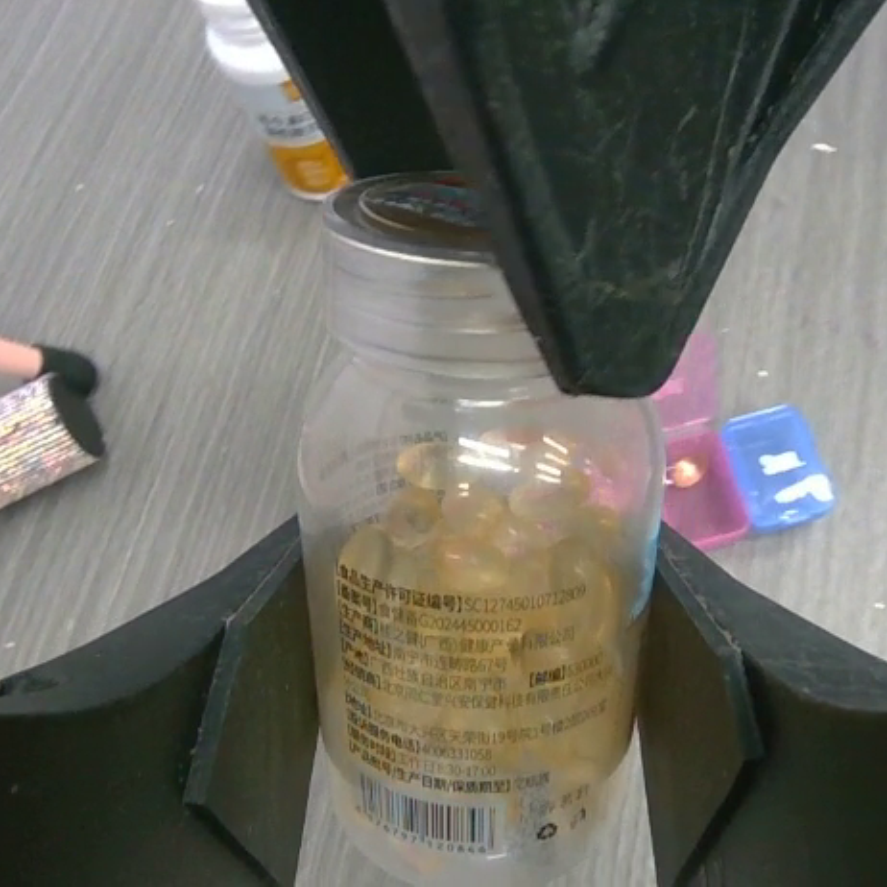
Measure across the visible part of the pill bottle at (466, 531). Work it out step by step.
Actual size ≈ 4.6 cm
Endpoints: (300, 515), (653, 550)
Apparent size = √((653 − 300)² + (550 − 515)²) = 355 px
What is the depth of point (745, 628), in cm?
9.1
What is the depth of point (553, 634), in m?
0.10
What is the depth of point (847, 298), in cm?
32.3
